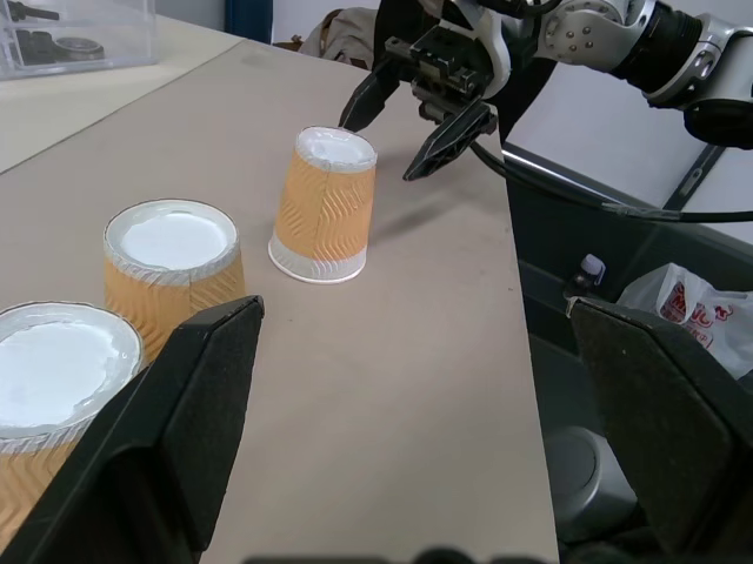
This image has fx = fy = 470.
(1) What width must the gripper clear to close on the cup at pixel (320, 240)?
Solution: 6.4 cm
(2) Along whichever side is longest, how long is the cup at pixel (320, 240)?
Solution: 11.2 cm
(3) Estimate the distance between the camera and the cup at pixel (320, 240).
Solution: 32.7 cm
